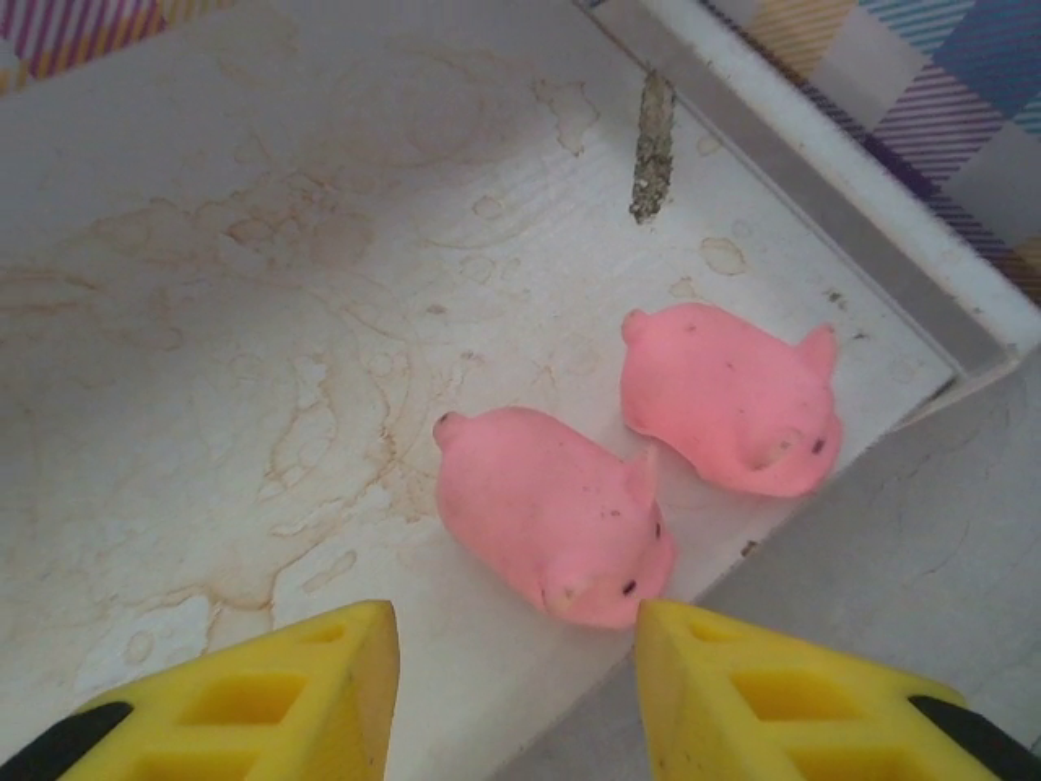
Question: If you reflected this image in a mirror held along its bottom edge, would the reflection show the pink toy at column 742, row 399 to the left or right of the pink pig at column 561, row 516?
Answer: right

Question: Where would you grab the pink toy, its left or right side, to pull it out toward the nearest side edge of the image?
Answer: right

